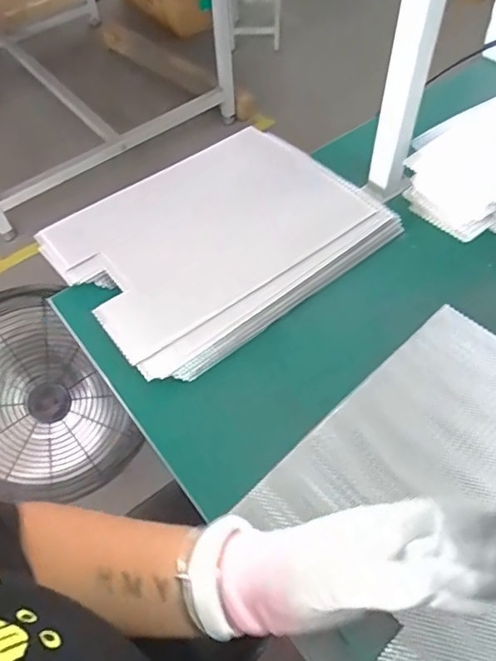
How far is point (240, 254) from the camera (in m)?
0.624
